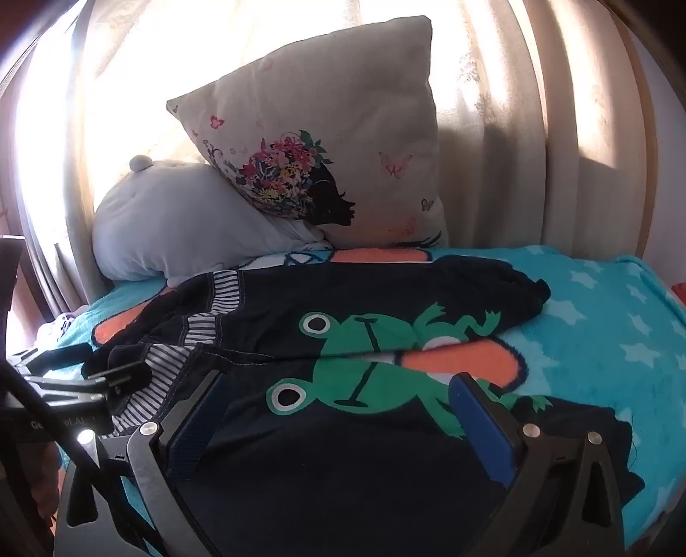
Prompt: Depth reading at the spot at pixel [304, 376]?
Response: It's roughly 183 mm from the lens.

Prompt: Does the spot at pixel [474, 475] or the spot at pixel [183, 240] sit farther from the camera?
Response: The more distant is the spot at pixel [183, 240].

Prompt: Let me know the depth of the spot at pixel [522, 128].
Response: About 257 mm from the camera.

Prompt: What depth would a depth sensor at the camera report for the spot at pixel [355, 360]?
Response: Looks like 196 mm.

